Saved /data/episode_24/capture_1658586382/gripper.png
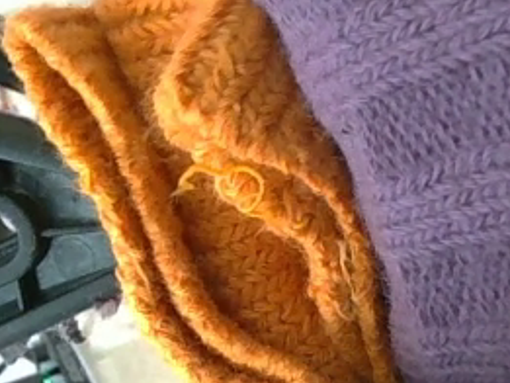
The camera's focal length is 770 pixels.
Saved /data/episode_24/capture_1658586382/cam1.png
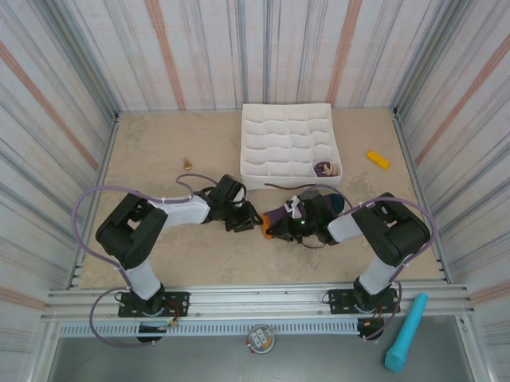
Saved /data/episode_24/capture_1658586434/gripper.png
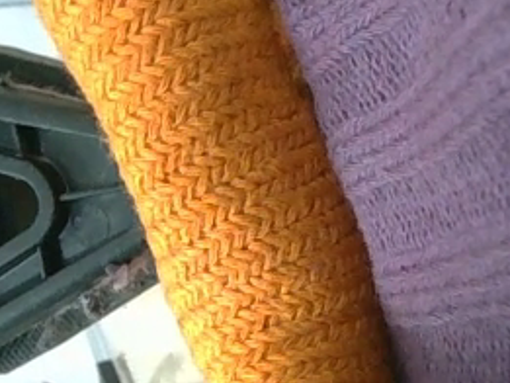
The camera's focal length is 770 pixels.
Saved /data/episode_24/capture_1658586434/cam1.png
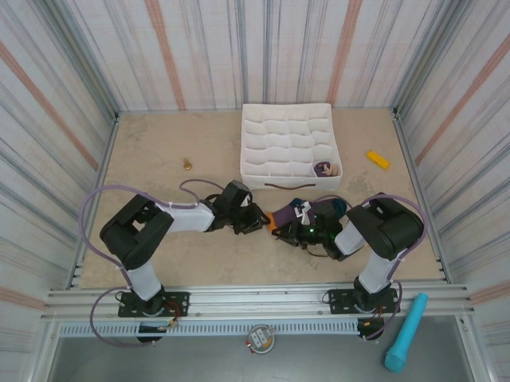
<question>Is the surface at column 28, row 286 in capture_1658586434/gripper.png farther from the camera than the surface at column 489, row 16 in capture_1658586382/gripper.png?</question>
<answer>Yes.</answer>
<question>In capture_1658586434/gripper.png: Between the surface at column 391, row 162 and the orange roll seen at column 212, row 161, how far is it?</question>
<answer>18 mm.</answer>
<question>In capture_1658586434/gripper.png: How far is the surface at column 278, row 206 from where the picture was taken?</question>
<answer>79 mm.</answer>
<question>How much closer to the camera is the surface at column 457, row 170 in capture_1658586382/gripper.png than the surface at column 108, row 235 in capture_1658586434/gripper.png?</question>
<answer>31 mm.</answer>
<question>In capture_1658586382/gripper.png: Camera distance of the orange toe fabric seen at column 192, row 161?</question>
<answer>80 mm.</answer>
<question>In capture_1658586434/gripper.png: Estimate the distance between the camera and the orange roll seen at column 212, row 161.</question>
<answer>79 mm.</answer>
